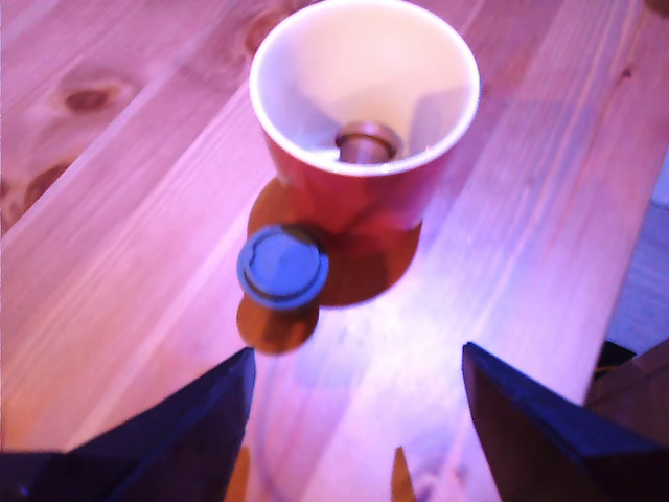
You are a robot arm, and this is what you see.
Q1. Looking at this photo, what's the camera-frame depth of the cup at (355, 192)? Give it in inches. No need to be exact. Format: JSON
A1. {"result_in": 7}

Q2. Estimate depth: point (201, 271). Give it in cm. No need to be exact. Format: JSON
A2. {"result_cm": 22}

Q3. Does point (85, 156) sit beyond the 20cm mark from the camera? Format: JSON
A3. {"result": true}

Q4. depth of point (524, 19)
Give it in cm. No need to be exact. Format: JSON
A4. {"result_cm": 29}

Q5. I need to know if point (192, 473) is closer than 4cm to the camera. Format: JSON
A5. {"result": false}

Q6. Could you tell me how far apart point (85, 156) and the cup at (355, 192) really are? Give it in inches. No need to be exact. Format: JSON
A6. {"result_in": 7}

